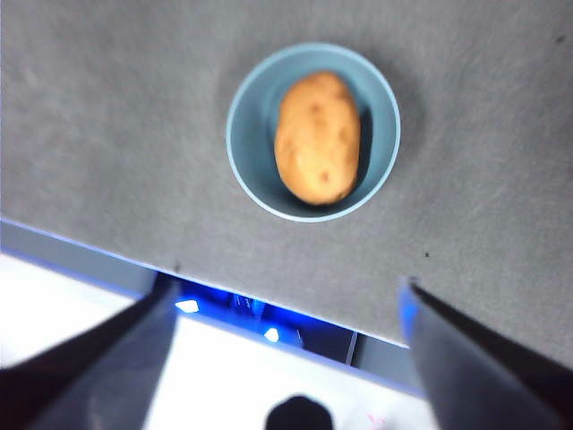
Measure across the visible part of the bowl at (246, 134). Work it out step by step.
True size ≈ 12.1 cm
Edge pixels: (226, 133), (400, 133)
Apparent size = 400 - 226 = 174 px
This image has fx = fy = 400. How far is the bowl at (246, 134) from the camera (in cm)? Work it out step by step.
Distance = focal length * true size / apparent size = 400 * 12.1 / 174 = 27.8 cm
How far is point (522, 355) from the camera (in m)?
0.09
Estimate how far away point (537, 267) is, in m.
0.30
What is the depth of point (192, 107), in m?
0.36
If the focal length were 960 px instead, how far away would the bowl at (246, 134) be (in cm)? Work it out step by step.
Distance = focal length * true size / apparent size = 960 * 12.1 / 174 = 66.8 cm
